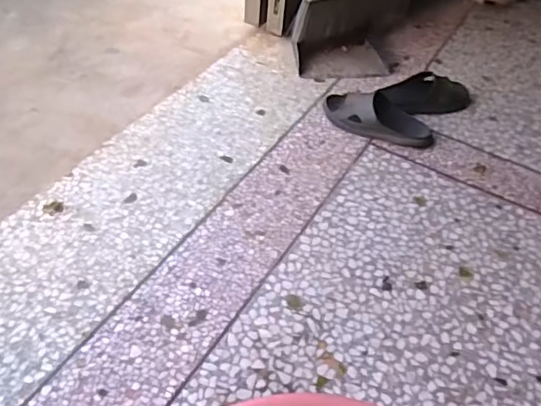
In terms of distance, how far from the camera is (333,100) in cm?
139.9

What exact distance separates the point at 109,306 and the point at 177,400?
214 millimetres

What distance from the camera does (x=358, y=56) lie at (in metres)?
1.641

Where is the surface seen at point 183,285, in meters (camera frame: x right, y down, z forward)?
(-0.157, 0.150, 0.989)

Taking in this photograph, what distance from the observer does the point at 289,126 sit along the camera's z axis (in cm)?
138.5

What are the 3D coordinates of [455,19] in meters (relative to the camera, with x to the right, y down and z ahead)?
(0.631, -0.625, 1.867)

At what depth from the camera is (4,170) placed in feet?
3.937

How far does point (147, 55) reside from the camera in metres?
1.583

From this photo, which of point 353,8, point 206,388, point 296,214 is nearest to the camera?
point 206,388

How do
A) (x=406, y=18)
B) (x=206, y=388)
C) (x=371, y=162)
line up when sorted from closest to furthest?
(x=206, y=388) → (x=371, y=162) → (x=406, y=18)

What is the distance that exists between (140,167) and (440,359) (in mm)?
720

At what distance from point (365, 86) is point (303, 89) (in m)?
0.167

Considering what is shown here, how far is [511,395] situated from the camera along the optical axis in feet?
2.951

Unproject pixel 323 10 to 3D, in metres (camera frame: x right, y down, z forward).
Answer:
(0.151, -0.545, 1.550)

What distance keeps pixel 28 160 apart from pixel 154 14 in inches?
30.52

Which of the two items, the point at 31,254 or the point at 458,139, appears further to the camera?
the point at 458,139

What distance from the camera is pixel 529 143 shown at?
139.2 centimetres

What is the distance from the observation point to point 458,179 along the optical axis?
1262 millimetres

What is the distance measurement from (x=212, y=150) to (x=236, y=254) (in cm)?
30.3

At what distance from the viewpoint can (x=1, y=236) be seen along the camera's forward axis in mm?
1040

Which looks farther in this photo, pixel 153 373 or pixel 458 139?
pixel 458 139

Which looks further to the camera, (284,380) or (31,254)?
(31,254)

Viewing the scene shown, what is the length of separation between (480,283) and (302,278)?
350mm
